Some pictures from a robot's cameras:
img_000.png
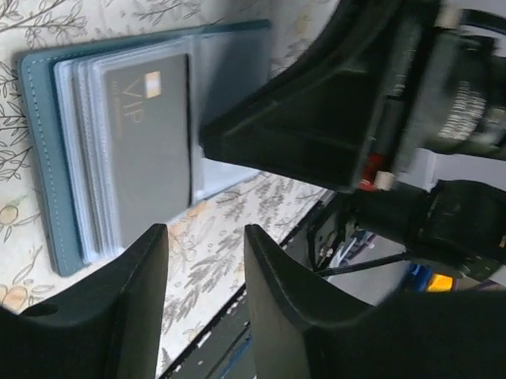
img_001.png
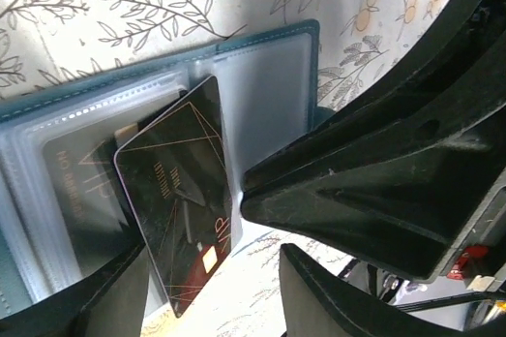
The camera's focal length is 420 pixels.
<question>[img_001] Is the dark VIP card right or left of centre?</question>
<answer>left</answer>
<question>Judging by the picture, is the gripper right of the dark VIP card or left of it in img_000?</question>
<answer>right</answer>
